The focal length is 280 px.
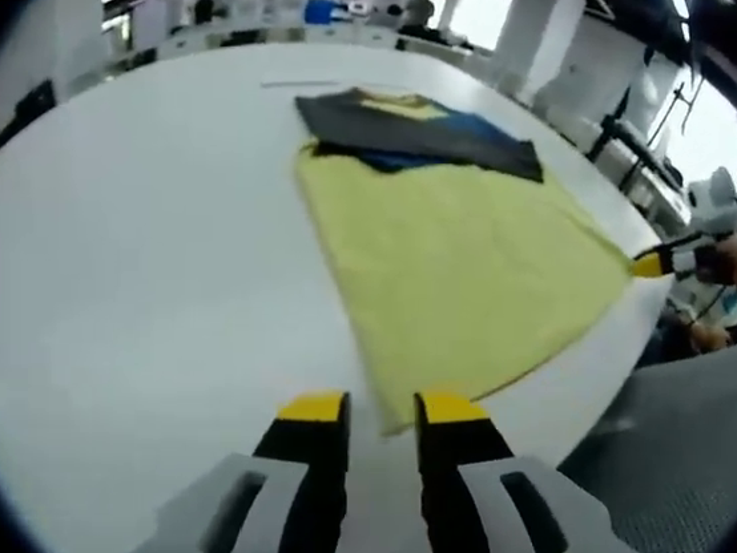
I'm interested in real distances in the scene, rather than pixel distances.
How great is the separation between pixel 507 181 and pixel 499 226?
4.01 inches

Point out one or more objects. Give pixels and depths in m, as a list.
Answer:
- yellow garment (468, 261): 0.196 m

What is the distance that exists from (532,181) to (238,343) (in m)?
0.372

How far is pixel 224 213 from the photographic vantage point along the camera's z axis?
184 millimetres

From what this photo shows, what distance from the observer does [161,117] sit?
0.896 feet

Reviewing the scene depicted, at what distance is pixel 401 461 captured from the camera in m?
0.111

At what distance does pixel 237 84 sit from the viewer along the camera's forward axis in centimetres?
36.8

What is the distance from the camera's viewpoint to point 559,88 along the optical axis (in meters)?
2.772

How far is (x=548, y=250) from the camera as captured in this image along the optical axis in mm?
229

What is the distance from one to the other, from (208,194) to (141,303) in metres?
0.103

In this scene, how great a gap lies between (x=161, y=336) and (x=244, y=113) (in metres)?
0.296

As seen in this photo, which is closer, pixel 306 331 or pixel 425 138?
pixel 306 331

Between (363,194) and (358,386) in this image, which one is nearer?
(358,386)

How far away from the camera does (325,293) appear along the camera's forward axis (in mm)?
160

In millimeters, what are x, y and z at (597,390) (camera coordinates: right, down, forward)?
(172, 87, 148)

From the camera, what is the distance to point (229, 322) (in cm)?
13.8

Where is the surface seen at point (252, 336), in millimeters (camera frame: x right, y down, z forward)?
(-61, 31, 136)

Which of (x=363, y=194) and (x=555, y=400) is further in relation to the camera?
(x=363, y=194)
